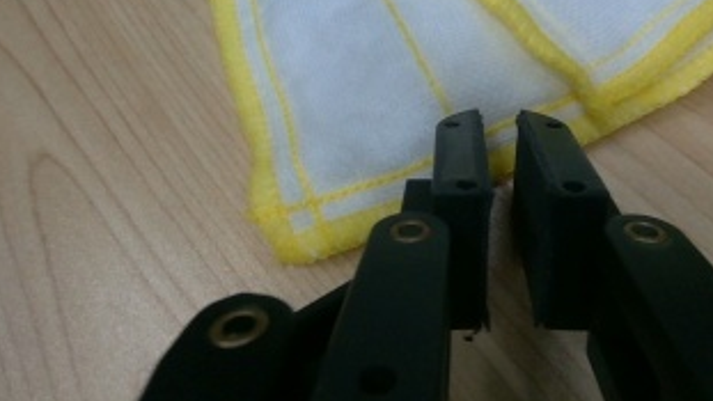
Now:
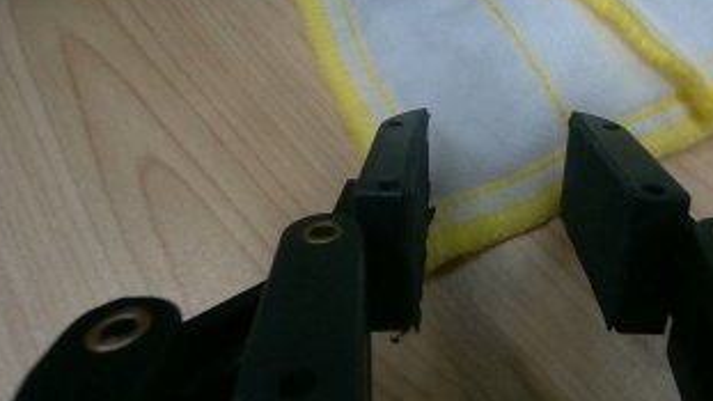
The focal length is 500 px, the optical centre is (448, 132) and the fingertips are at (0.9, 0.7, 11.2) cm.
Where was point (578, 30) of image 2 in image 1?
[469, 27]
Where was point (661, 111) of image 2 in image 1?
[554, 109]
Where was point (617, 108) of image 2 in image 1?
[506, 106]
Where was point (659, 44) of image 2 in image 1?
[547, 42]
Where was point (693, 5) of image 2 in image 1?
[593, 1]
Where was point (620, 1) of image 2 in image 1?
out of view
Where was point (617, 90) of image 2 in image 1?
[506, 87]
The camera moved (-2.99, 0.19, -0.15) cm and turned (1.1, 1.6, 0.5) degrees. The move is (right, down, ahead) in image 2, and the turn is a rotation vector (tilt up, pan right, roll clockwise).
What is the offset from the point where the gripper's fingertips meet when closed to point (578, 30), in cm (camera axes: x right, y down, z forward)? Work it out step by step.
Match in image 1: (469, 27)
Lens distortion: small
With the camera's turn undone = (469, 27) rotated by (-1.1, -1.6, -0.5) degrees = (454, 37)
Shift in x = 454 - 578 = -124 px
Pixels from centre = 454 - 448 = 6 px
Depth = (focal length × move right - pixels from centre × move ahead) / shift = (500 × (-2.99) - 6 × (-0.15)) / (-124) = (-1495 - (-0.9)) / (-124) = -1494.1 / (-124) = 12.0 cm
Right of the camera = (x - centre x) × depth / focal length = (578 - 448) × 12.0 / 500 = 3.1 cm
Down from the camera = (y - centre y) × depth / focal length = (30 - 132) × 12.0 / 500 = -2.4 cm
From the fingertips = (right, down, depth) - fingertips = (3.1, -2.4, 12.0) - (0.9, 0.7, 11.2) = (2.2, -3.1, 0.8) cm
Between the fingers? no
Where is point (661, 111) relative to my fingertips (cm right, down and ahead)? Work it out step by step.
Match in image 1: (554, 109)
Lens distortion: small
With the camera's turn undone = (554, 109) rotated by (-1.1, -1.6, -0.5) degrees = (539, 118)
Shift in x = 539 - 661 = -122 px
Pixels from centre = 539 - 448 = 91 px
Depth = (focal length × move right - pixels from centre × move ahead) / shift = (500 × (-2.99) - 91 × (-0.15)) / (-122) = (-1495 - (-13.65)) / (-122) = -1481.35 / (-122) = 12.1 cm
Right of the camera = (x - centre x) × depth / focal length = (661 - 448) × 12.1 / 500 = 5.2 cm
Down from the camera = (y - centre y) × depth / focal length = (111 - 132) × 12.1 / 500 = -0.5 cm
From the fingertips = (right, down, depth) - fingertips = (5.2, -0.5, 12.1) - (0.9, 0.7, 11.2) = (4.3, -1.2, 0.9) cm
Between the fingers? maybe
